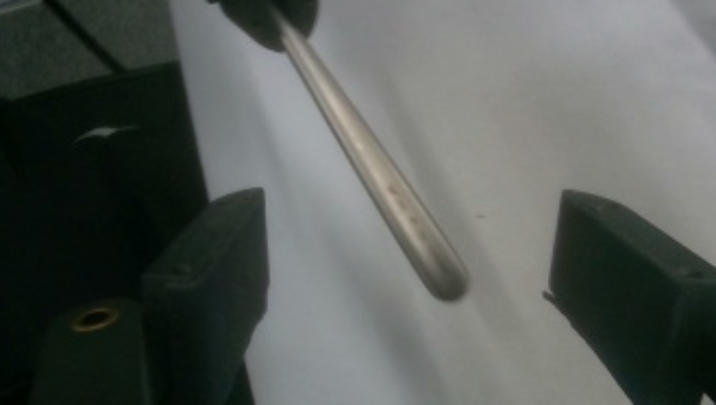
the point at (331,114) distance from lens: 12.6 centimetres
camera-to-point at (190,244) distance: 7.9 centimetres
the point at (360,107) to the point at (608,275) straight line: 14.6 centimetres
the point at (630,390) compared to the point at (484,260), nearer: the point at (630,390)
